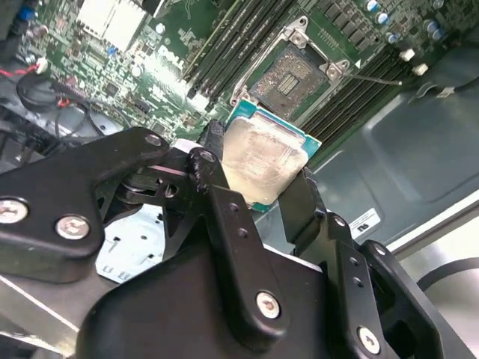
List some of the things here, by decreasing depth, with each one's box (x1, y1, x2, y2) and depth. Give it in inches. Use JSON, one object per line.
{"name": "green motherboard", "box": [19, 0, 479, 141], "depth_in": 11.0}
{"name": "metal CPU socket", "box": [250, 44, 329, 120], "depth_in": 11.0}
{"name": "black RAM slot", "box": [207, 0, 295, 110], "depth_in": 10.9}
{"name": "black RAM slot", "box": [203, 1, 278, 96], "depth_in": 10.1}
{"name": "black RAM slot", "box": [185, 0, 261, 98], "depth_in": 9.8}

